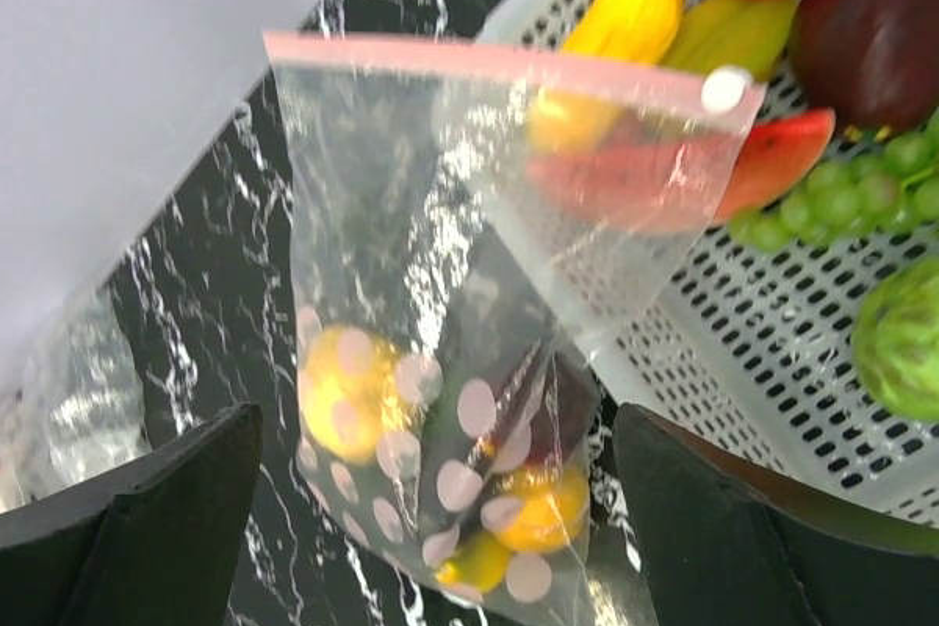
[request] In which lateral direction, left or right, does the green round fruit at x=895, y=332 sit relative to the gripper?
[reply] right
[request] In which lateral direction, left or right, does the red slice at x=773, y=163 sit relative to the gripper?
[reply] right
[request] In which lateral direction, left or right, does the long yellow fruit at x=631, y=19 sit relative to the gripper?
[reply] right
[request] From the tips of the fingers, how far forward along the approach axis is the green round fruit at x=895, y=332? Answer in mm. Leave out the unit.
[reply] 84
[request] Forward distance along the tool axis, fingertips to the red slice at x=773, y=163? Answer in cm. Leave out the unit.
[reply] 17.8
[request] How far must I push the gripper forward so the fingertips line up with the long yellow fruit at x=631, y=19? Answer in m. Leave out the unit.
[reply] 0.252
